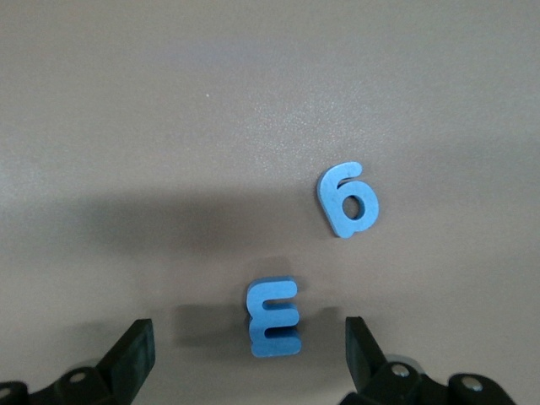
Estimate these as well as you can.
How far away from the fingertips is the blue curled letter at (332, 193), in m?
0.08 m
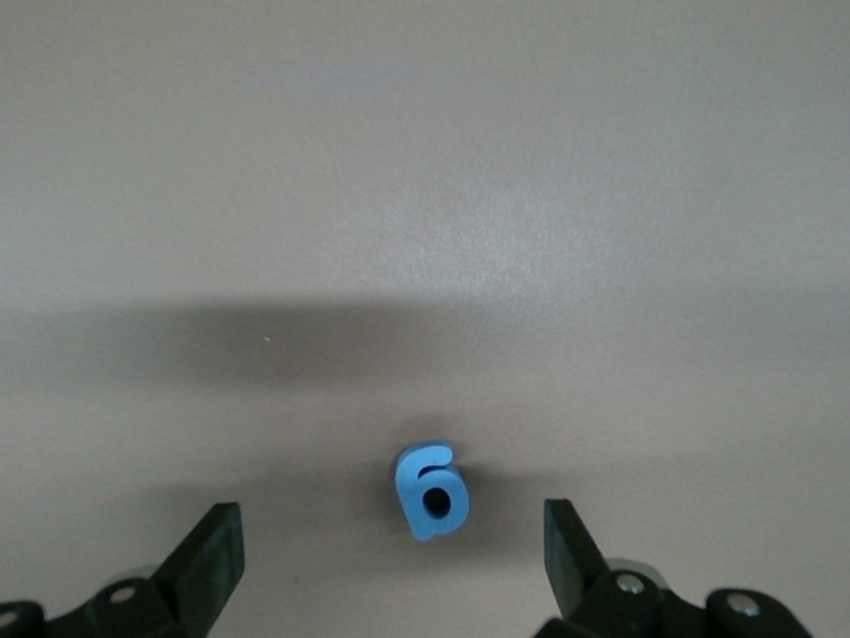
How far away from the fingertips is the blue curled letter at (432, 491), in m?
0.03 m
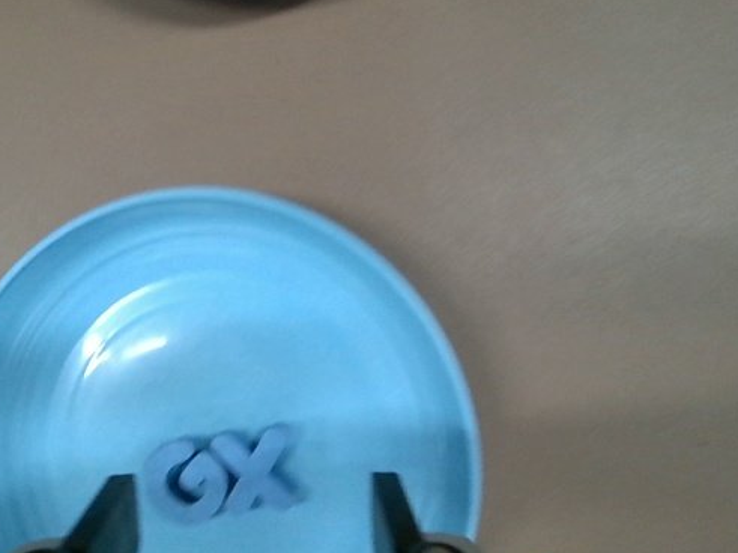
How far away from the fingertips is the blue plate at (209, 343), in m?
0.08 m
